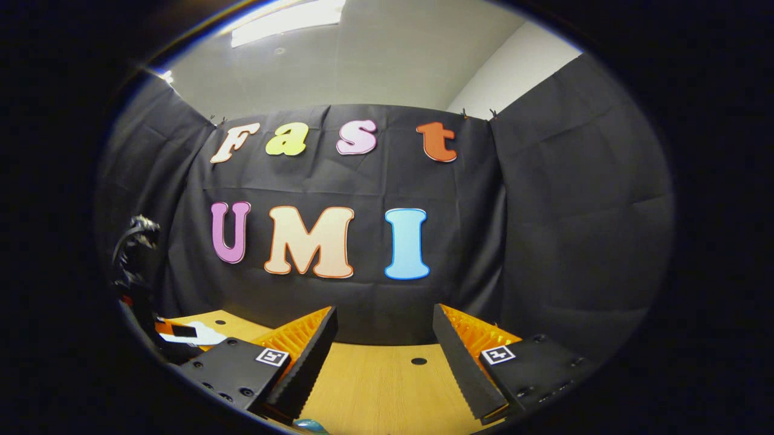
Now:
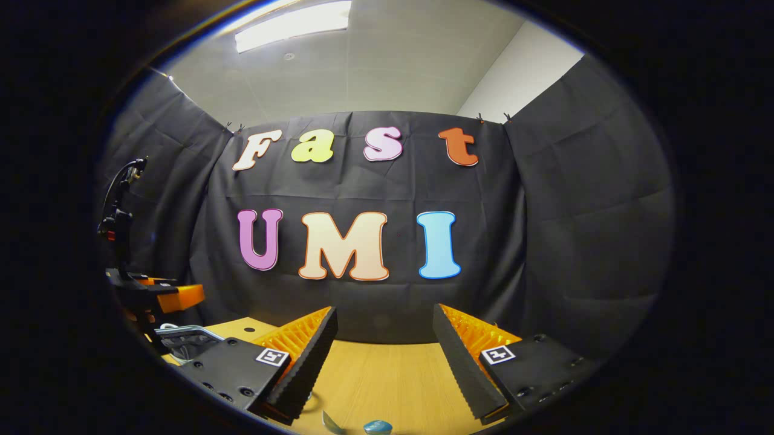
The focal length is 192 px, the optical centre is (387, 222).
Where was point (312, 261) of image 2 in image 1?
[277, 255]
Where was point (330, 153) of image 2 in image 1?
[303, 147]
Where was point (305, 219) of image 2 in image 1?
[272, 212]
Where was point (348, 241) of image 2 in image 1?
[313, 237]
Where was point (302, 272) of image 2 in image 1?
[267, 266]
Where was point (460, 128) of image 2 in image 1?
[440, 123]
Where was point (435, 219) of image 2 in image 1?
[404, 216]
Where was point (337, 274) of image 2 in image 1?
[301, 270]
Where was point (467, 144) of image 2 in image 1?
[446, 139]
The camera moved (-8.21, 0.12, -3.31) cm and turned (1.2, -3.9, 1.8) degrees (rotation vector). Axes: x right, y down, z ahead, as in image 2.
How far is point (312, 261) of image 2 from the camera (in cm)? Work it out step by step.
Same point in image 1: (277, 255)
Lens distortion: too large to triangulate
Estimated depth ≈ 73.0 cm
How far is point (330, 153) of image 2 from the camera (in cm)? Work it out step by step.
Same point in image 1: (303, 147)
Lens distortion: too large to triangulate
Estimated depth ≈ 89.4 cm
